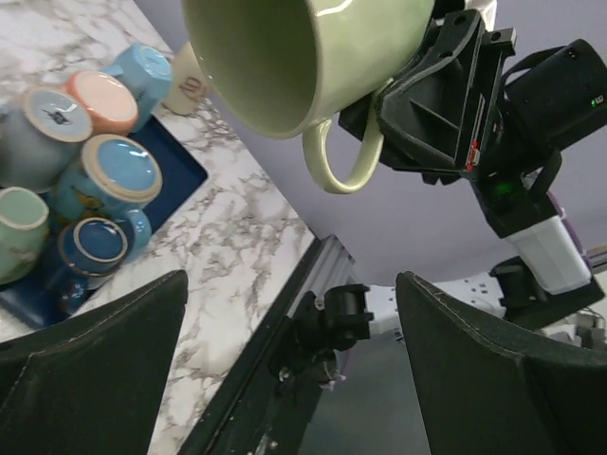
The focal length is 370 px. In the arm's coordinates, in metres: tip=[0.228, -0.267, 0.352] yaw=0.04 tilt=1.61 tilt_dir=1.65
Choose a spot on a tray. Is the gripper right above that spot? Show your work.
Tray: pixel (24, 298)
Going straight down, the gripper lands at: (12, 437)
Offset right in the image ≈ -0.048 m, ignoring height (the point only appears right of the landing spot because of the viewpoint)
Offset up in the image ≈ 0.112 m
Image right, in the arm's axes = (cos(yaw), sin(yaw)) = (cos(0.04), sin(0.04)) = (0.999, 0.040)
Image up, in the arm's axes = (-sin(yaw), cos(yaw)) = (-0.040, 0.999)
Move = offset right × image right + offset up × image up = -0.048 × (0.999, 0.040) + 0.112 × (-0.040, 0.999) = (-0.052, 0.110) m
Goal = tip + move = (0.228, -0.267) + (-0.052, 0.110) = (0.176, -0.157) m
Length of the move = √((-0.052)² + 0.110²) = 0.122 m
Lined up (within 0.02 m)? 0.122 ≥ 0.02, so no
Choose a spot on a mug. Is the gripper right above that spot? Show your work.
Mug: pixel (24, 210)
Going straight down, the gripper lands at: (12, 437)
Offset right in the image ≈ -0.090 m, ignoring height (the point only appears right of the landing spot because of the viewpoint)
Offset up in the image ≈ 0.156 m
Image right, in the arm's axes = (cos(yaw), sin(yaw)) = (cos(0.04), sin(0.04)) = (0.999, 0.040)
Image up, in the arm's axes = (-sin(yaw), cos(yaw)) = (-0.040, 0.999)
Move = offset right × image right + offset up × image up = -0.090 × (0.999, 0.040) + 0.156 × (-0.040, 0.999) = (-0.096, 0.152) m
Goal = tip + move = (0.228, -0.267) + (-0.096, 0.152) = (0.132, -0.115) m
Length of the move = √((-0.096)² + 0.152²) = 0.180 m
Lined up (within 0.02 m)? 0.180 ≥ 0.02, so no
